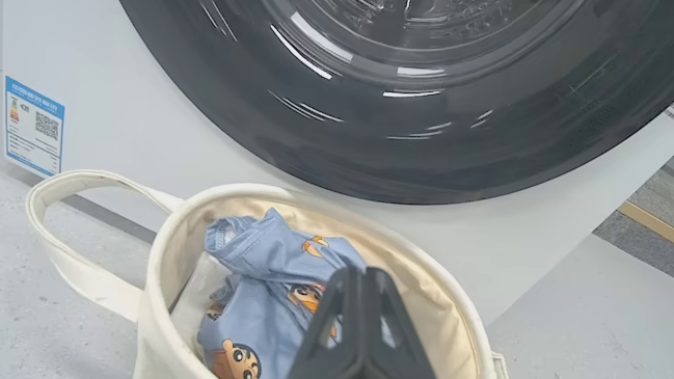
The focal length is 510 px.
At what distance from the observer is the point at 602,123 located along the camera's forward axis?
1.397 ft

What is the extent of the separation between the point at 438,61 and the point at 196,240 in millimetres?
285

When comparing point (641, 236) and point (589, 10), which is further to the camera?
point (641, 236)

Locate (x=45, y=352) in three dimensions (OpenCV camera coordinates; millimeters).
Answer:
(-313, 175, 543)

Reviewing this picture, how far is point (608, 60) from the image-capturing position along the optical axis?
0.407 meters

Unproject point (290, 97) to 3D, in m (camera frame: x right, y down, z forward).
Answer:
(-0.042, -0.084, 0.494)

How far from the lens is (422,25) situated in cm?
48.6

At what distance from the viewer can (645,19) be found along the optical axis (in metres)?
0.386

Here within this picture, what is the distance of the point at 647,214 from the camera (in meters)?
1.267

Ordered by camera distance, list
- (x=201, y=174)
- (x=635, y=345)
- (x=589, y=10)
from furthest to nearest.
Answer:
(x=635, y=345) → (x=201, y=174) → (x=589, y=10)

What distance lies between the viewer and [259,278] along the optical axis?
18.23 inches

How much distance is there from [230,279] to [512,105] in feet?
0.992

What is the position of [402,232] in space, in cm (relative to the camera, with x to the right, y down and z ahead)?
(7.5, 5.0, 57.8)

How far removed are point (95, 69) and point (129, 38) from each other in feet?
0.200

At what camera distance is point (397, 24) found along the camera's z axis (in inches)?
19.42

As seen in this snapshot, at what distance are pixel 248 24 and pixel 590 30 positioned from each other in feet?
0.952

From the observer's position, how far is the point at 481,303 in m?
0.610

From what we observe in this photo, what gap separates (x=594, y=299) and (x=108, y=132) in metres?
1.028

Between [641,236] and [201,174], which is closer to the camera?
[201,174]

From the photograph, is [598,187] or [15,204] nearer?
[598,187]

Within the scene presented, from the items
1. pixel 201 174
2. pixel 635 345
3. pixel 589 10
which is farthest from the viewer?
pixel 635 345

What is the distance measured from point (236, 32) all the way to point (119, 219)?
344mm

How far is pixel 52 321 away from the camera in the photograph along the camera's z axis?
1.882 ft
